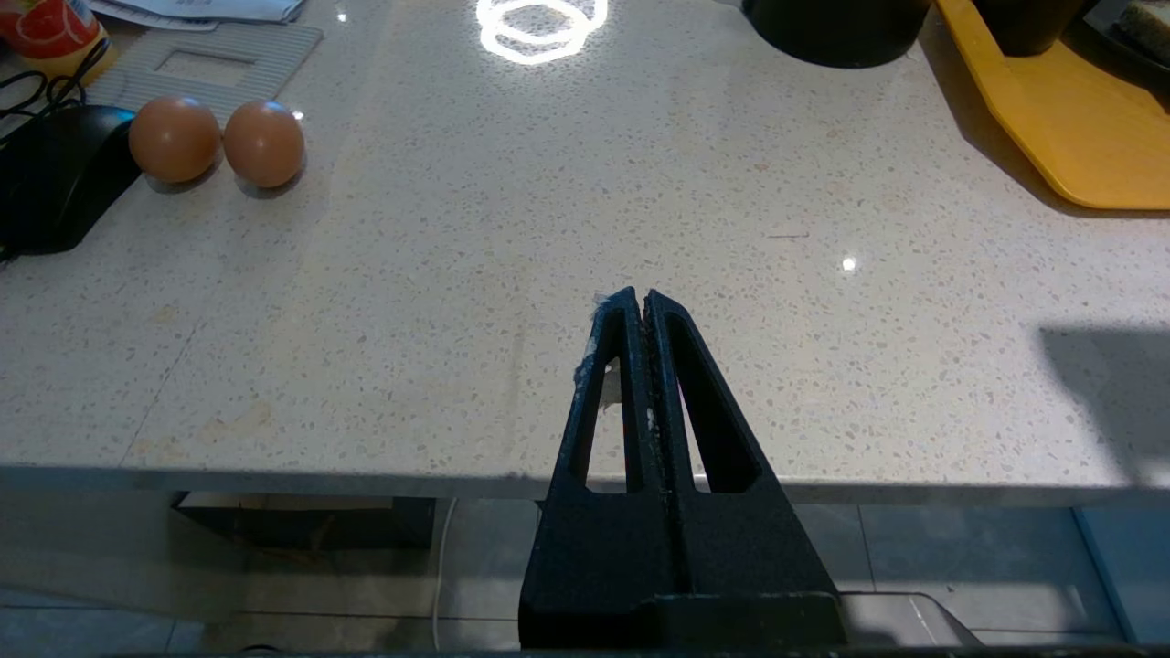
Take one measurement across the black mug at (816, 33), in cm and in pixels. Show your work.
Real span ≈ 11.6 cm
Edges: (759, 33), (917, 33)
Apparent span = 917 - 759 = 158 px
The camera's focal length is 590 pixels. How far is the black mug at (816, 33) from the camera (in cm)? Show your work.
Depth = focal length · real span / apparent span = 590 · 11.6 / 158 = 43.3 cm
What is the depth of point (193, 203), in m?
0.374
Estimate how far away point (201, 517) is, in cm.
91.9
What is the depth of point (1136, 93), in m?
0.434
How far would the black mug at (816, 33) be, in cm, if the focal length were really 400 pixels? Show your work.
Depth = focal length · real span / apparent span = 400 · 11.6 / 158 = 29.4 cm
